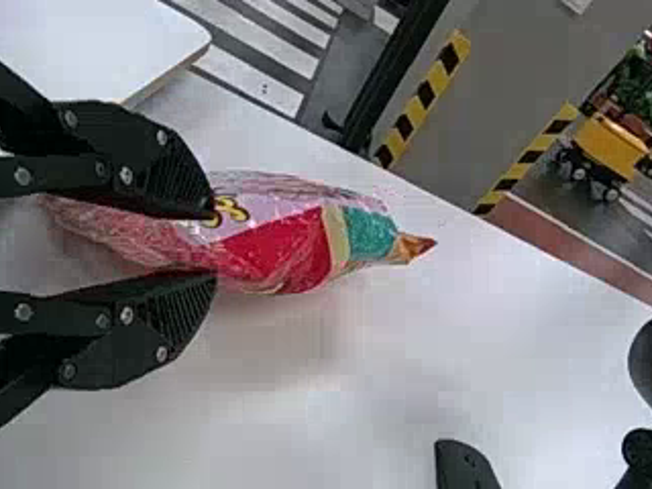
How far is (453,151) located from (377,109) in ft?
3.173

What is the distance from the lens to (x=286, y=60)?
302.1 cm

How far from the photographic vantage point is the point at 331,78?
322.5 centimetres

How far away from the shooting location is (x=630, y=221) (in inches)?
186.96

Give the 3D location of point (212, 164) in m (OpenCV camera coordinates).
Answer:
(-0.111, -0.080, 0.446)

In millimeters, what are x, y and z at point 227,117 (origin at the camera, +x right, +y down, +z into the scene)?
(-113, -146, 516)

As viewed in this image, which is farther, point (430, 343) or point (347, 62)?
point (347, 62)

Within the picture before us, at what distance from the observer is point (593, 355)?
0.559 m

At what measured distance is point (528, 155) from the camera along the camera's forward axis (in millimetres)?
2162

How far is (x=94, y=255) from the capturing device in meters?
0.323

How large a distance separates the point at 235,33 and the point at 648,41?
20.854 ft

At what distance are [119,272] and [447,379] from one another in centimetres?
29.7

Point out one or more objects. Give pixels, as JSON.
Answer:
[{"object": "bag", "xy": [288, 239]}]

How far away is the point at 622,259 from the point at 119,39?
161.68 inches

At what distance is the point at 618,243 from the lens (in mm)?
3815

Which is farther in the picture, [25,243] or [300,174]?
[300,174]

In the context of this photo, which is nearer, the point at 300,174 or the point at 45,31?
the point at 45,31

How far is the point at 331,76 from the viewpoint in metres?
3.252
